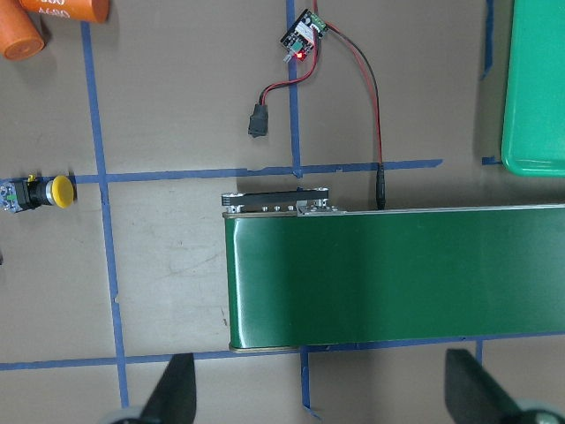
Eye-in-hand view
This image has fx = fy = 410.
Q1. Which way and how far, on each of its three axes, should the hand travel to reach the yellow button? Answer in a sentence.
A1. Relative to the jaws and in their own frame, the yellow button is 27 centimeters left, 5 centimeters up and 32 centimeters forward.

